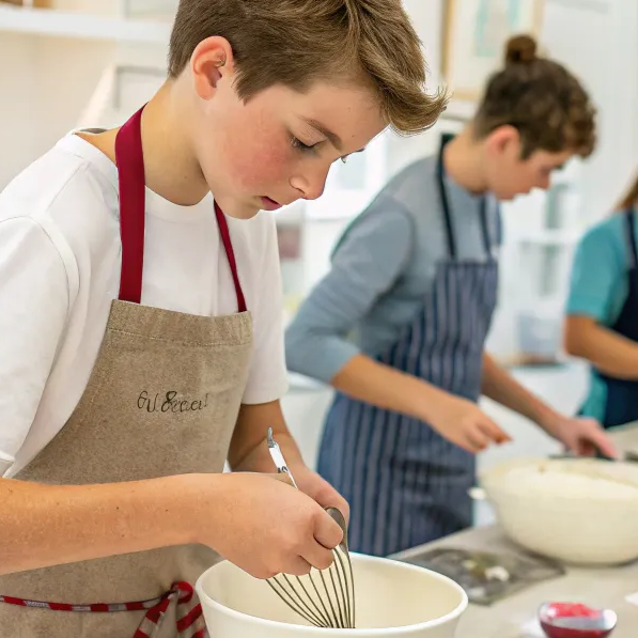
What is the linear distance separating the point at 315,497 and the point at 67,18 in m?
1.82

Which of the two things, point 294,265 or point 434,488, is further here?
point 294,265

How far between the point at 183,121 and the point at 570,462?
1.17 metres

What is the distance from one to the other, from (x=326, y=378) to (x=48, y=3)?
4.06 ft

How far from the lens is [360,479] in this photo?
2575 mm

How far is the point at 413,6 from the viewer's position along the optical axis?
4.01 metres

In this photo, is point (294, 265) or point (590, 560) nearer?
point (590, 560)

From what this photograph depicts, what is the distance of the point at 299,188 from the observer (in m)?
1.22

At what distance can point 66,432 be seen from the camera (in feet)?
4.31

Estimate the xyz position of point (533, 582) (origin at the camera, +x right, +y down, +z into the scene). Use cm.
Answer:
(32, 39, 179)

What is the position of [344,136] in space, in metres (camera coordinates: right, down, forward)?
(0.03, -0.18, 1.19)

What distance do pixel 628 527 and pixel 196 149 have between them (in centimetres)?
95

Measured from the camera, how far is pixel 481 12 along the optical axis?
424 cm

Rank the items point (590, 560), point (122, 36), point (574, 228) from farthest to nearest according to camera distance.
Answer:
1. point (574, 228)
2. point (122, 36)
3. point (590, 560)

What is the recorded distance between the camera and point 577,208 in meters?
5.11

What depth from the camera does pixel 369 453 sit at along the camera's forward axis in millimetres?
2570

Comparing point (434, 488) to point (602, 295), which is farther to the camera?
point (602, 295)

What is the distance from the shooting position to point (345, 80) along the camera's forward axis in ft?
3.82

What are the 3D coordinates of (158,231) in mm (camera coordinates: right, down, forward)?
(-175, -96, 1340)

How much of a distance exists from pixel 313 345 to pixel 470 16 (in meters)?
2.24

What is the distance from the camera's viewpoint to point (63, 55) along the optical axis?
3092mm

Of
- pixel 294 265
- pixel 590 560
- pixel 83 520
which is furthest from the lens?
pixel 294 265

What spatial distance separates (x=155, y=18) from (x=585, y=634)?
6.84ft
